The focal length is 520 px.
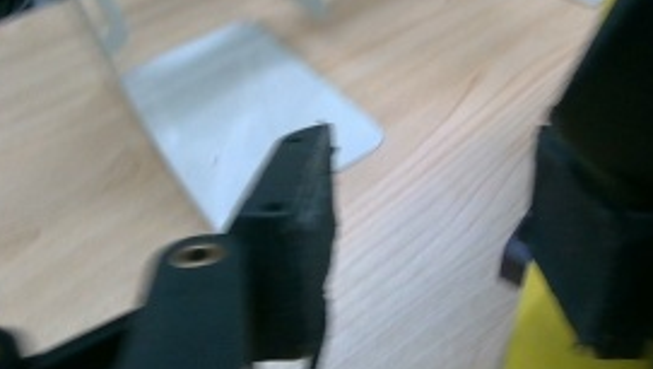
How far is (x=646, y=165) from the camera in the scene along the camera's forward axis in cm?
6.8

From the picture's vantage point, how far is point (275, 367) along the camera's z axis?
0.172m

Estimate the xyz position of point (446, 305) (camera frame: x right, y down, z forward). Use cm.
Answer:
(4.2, 4.1, 17.5)

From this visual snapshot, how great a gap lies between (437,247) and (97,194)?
147mm

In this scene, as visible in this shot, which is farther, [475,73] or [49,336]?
[475,73]

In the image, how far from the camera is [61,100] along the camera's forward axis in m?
0.288

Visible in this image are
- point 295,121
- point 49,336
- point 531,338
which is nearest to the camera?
point 531,338

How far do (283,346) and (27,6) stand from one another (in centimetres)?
204.6

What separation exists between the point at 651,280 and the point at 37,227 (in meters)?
0.229

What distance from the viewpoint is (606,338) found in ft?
0.244

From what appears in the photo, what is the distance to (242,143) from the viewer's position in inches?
9.56

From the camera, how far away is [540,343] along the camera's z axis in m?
0.103

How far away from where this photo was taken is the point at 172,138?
25.3cm

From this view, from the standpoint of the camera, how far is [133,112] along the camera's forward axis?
0.892 ft

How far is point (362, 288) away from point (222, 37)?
0.182m

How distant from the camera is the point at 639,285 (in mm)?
70

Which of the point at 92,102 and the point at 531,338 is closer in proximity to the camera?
the point at 531,338

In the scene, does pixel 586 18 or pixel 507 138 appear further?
pixel 586 18

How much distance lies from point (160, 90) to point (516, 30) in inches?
7.47

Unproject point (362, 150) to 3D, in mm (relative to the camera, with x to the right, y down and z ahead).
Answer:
(17, -15, 229)

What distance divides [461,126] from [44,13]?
0.278 meters

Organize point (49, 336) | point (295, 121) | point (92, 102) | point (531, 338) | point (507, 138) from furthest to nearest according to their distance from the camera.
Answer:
point (92, 102) > point (295, 121) > point (507, 138) > point (49, 336) > point (531, 338)

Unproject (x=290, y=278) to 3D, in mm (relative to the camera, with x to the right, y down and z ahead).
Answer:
(-5, 14, 80)
